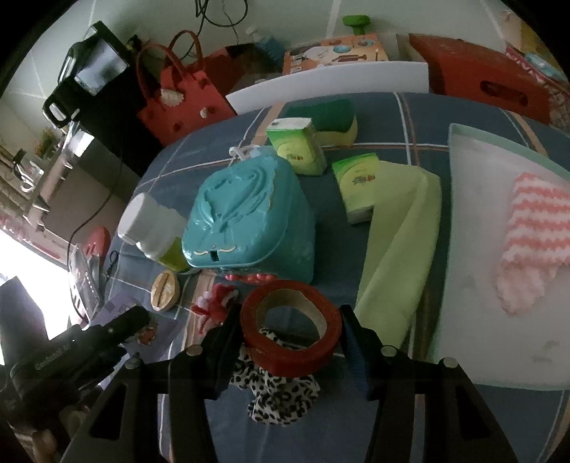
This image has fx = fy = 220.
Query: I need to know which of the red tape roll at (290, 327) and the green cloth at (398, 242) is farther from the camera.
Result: the red tape roll
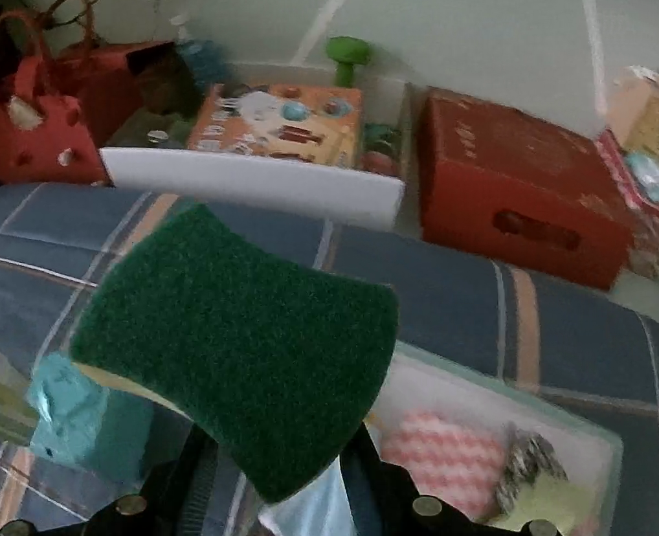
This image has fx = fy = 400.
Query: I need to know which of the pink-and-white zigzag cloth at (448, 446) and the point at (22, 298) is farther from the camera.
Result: the point at (22, 298)
